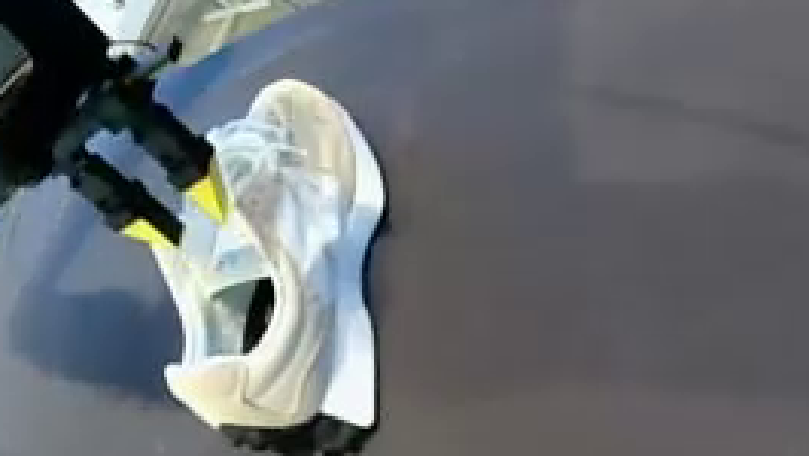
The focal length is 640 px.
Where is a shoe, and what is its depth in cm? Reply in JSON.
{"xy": [320, 363], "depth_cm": 37.5}
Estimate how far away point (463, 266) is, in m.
0.395
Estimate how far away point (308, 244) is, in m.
0.384
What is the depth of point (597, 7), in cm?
39.7
